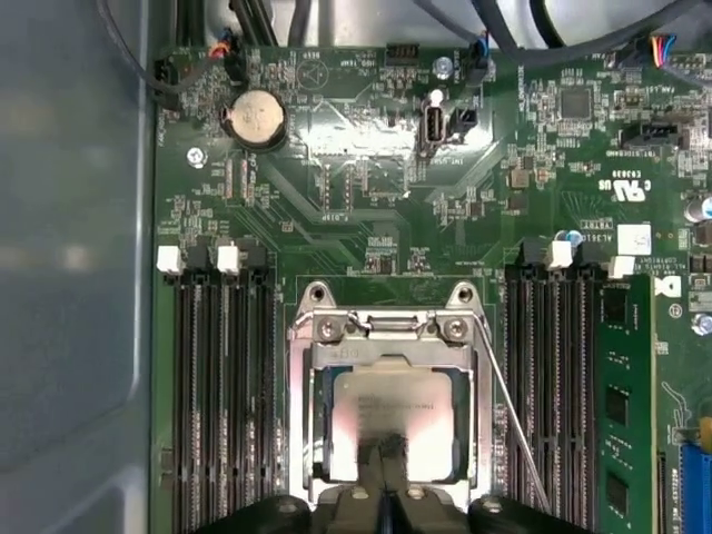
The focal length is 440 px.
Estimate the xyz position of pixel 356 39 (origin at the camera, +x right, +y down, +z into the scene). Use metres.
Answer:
(0.001, -0.099, 0.186)

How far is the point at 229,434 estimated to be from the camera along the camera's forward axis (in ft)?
0.54

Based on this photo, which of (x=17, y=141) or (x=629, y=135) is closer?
(x=17, y=141)

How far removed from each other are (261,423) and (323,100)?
0.411 feet

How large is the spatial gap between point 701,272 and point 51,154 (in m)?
0.22

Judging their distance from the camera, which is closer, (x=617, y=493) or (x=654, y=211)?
(x=617, y=493)

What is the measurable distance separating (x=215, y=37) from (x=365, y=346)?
0.476 feet

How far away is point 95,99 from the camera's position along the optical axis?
134mm

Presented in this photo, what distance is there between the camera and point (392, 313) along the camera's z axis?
0.16 meters

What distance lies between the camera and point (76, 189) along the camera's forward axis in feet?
0.41

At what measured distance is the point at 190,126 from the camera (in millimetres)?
170

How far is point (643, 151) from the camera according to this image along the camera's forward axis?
171mm

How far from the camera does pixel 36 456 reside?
0.11 metres

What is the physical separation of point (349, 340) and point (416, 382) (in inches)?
1.12

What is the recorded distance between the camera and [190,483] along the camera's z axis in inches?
6.46

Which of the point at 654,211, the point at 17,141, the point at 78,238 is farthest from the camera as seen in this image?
the point at 654,211

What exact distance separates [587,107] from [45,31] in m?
0.18

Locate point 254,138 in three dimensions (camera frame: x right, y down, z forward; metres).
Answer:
(-0.037, -0.050, 0.164)

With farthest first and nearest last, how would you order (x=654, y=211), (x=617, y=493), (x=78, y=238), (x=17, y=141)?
(x=654, y=211)
(x=617, y=493)
(x=78, y=238)
(x=17, y=141)

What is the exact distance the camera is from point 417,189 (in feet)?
0.56

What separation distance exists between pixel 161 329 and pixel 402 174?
0.11 m

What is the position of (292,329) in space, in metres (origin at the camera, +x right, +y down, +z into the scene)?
(-0.023, 0.021, 0.166)

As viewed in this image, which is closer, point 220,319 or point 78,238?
point 78,238
